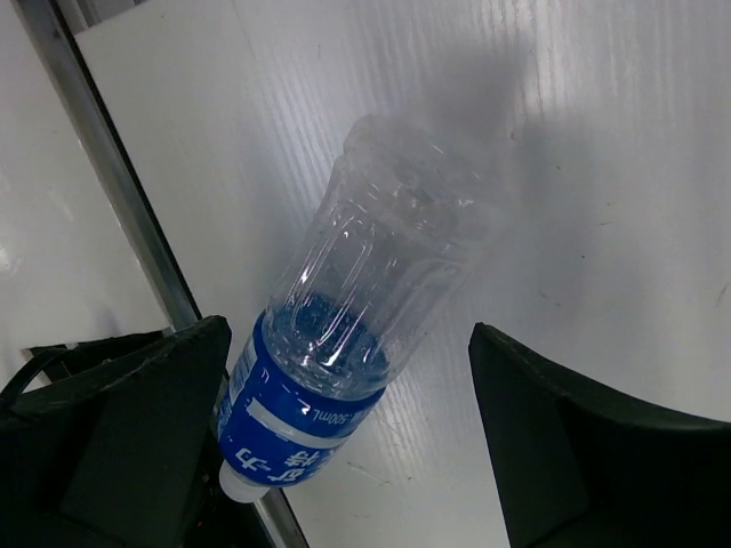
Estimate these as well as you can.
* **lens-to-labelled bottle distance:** 211 mm
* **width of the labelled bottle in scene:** 77 mm
